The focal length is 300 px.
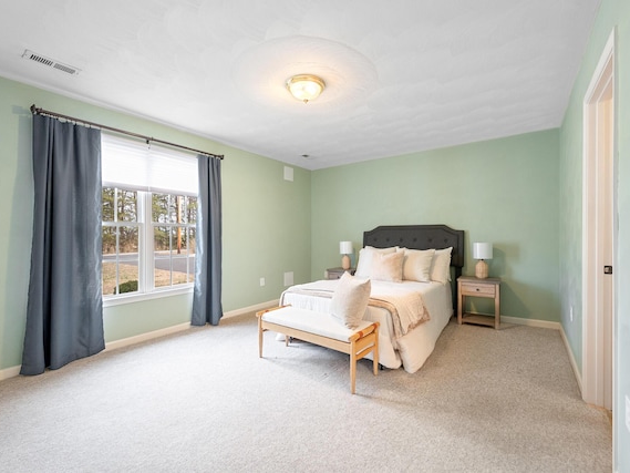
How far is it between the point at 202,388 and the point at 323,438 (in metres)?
1.12

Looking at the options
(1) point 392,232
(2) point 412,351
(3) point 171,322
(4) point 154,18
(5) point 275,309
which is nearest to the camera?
(4) point 154,18

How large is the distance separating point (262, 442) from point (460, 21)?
2781mm

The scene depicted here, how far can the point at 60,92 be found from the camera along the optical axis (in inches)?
112

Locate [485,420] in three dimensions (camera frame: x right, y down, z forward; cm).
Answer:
(109, 117, 184)

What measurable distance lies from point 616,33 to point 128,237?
419cm

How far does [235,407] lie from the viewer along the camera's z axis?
82.5 inches

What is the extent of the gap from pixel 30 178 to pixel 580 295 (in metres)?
4.61

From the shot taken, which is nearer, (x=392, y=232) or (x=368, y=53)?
(x=368, y=53)

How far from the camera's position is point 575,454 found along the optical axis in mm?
1516

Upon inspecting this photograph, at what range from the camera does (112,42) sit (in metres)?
2.12

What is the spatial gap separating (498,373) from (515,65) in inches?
98.2

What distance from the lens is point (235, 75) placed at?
2488 millimetres

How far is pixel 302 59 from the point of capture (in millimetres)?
2200

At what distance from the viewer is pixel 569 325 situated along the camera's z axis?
268 cm

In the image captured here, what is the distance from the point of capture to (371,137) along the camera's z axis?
13.0 ft

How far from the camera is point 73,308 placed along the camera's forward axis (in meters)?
2.87

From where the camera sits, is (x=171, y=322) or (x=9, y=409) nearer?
(x=9, y=409)

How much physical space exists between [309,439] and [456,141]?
3.96 metres

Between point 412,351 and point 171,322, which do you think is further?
point 171,322

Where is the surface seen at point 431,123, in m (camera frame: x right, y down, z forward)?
(1.38, -1.33, 3.44)

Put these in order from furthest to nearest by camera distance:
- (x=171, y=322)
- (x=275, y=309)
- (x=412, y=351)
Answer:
(x=171, y=322)
(x=275, y=309)
(x=412, y=351)

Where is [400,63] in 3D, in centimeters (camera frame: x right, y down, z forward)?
(66, -133, 225)
